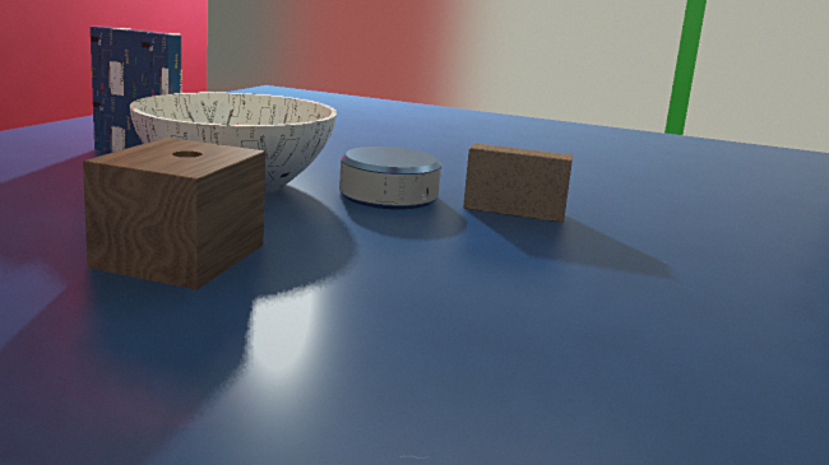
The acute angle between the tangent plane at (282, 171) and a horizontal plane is 51°.
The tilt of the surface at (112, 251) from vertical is 0°.
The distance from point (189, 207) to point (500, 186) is 27.1 cm.
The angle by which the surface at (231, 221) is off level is 90°.
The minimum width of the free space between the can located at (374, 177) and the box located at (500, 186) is 2.3 cm.
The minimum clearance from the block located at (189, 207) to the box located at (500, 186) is 18.4 cm.
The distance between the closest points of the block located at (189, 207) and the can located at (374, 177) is 11.8 cm.
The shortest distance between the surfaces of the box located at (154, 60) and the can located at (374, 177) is 16.9 cm.
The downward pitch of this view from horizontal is 19°.
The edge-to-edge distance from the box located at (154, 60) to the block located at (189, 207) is 18.3 cm.
